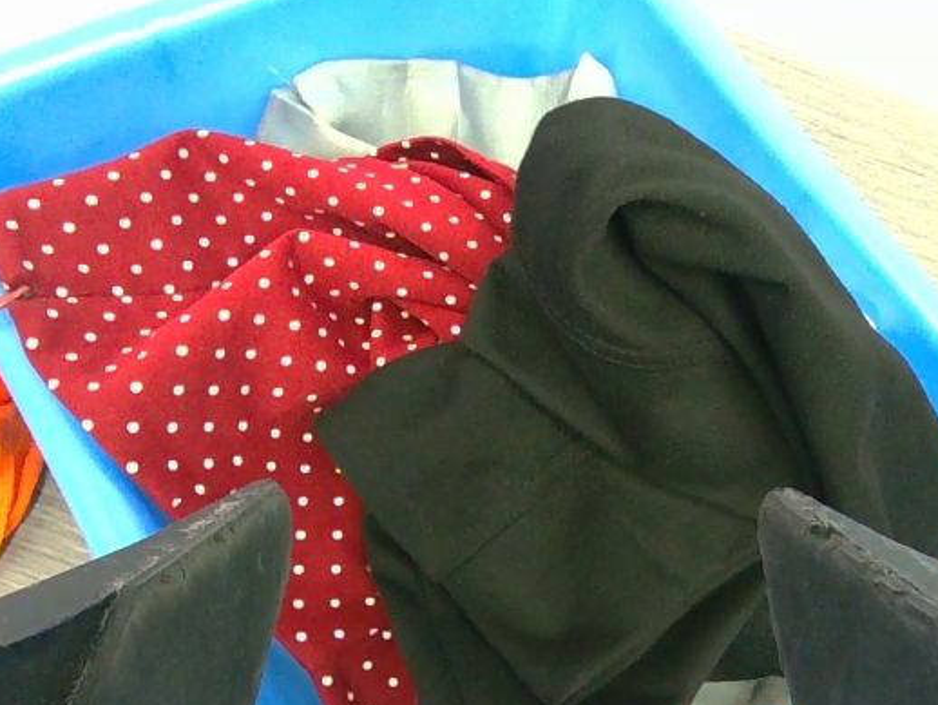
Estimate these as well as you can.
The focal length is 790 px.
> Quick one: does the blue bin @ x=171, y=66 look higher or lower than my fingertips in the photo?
Higher
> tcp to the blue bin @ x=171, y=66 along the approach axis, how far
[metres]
0.218m
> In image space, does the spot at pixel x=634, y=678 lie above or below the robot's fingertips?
Below
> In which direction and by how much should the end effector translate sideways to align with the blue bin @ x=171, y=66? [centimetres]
Left 14.1cm
